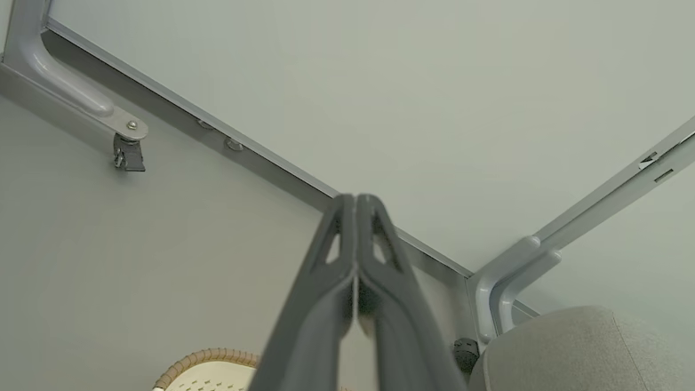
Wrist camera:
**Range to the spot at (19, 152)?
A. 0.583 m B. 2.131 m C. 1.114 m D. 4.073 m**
A. 0.583 m

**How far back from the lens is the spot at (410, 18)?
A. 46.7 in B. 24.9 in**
B. 24.9 in

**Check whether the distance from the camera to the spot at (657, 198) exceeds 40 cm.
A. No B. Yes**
B. Yes

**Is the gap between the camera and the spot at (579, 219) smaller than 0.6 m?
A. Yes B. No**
B. No

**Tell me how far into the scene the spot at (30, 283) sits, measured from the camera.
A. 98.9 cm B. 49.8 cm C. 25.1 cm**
B. 49.8 cm

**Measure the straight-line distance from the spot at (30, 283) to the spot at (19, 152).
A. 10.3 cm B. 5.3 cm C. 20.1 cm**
C. 20.1 cm

